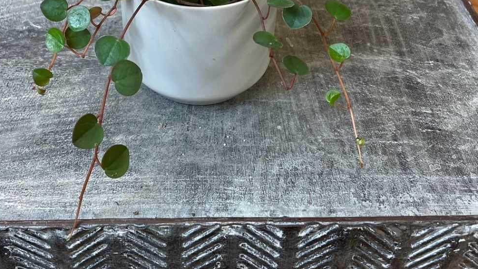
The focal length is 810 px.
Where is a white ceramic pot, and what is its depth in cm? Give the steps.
Location: (199, 47)
Opposite edges: (130, 46), (268, 49)
Span in pixels = √((268 − 130)² + (49 − 46)²) = 138 px
Actual span ≈ 10.1 cm
Distance = focal length × actual span / span in pixels = 810 × 10.1 / 138 = 59.3 cm
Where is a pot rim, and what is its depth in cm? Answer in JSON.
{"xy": [210, 8], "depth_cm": 56.9}
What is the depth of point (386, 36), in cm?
71.6
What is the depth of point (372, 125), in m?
0.621
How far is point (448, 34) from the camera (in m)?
0.717
